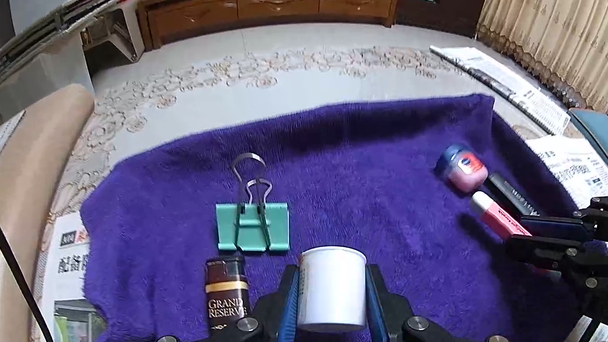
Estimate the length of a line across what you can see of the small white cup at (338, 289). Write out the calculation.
True span ≈ 2.6 cm
Opposite edges: (299, 289), (365, 289)
Span in the image = 365 − 299 = 66 px
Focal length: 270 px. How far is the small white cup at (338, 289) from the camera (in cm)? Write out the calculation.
Distance = focal length × true span ÷ span in the image = 270 × 2.6 ÷ 66 = 10.6 cm
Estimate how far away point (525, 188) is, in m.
0.206
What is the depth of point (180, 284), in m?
0.133
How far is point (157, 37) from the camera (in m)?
1.272
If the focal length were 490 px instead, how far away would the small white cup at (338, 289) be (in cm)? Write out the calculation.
Distance = focal length × true span ÷ span in the image = 490 × 2.6 ÷ 66 = 19.3 cm
